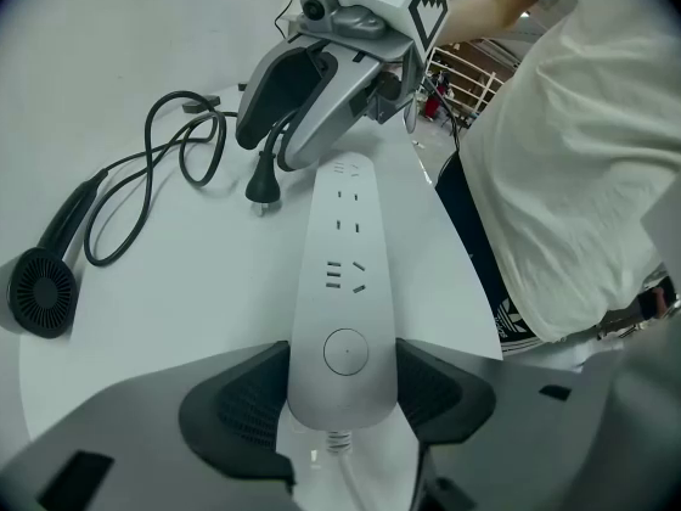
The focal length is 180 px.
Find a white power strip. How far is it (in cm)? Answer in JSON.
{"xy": [342, 358], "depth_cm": 7.9}
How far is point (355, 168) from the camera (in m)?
0.138
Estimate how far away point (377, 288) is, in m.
0.100
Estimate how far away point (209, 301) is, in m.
0.107
